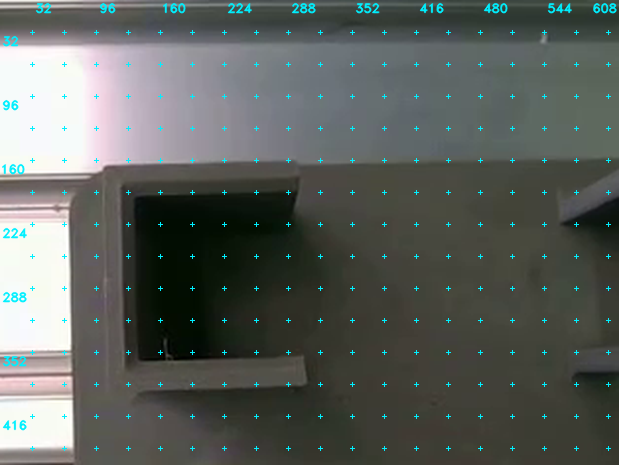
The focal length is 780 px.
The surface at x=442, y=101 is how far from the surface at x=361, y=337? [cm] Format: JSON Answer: {"value_cm": 5.8}
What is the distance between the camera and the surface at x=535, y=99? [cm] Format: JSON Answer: {"value_cm": 18.7}
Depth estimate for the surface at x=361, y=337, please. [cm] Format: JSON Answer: {"value_cm": 16.8}
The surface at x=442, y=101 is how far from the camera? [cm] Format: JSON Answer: {"value_cm": 18.5}
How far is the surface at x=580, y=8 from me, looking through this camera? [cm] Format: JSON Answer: {"value_cm": 19.3}
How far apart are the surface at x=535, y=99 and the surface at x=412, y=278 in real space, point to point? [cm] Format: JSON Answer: {"value_cm": 5.2}
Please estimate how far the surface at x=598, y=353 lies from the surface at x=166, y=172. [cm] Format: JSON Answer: {"value_cm": 9.3}
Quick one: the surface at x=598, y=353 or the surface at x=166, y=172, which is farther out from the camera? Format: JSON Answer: {"value": "surface at x=598, y=353"}
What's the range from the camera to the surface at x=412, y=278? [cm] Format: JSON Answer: {"value_cm": 17.2}
